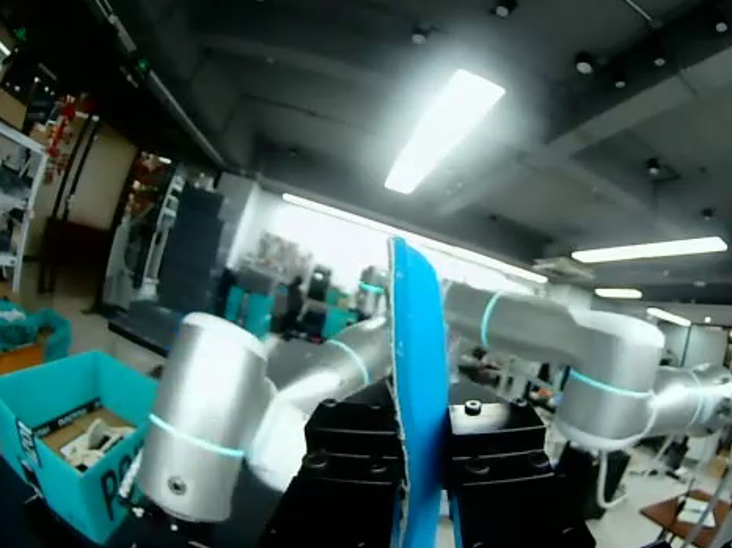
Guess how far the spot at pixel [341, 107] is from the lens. 3.86 meters
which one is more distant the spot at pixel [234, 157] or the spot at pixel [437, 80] The spot at pixel [234, 157]
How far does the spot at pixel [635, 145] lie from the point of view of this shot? 2.35 meters
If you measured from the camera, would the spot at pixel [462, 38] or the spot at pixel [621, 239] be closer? The spot at pixel [462, 38]
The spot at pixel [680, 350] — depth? 4.78 meters
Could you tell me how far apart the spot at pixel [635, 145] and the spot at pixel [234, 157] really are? 5.97 meters
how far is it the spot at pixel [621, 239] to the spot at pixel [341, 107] 4.78 meters
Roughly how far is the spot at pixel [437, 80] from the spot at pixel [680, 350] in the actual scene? 7.63 meters
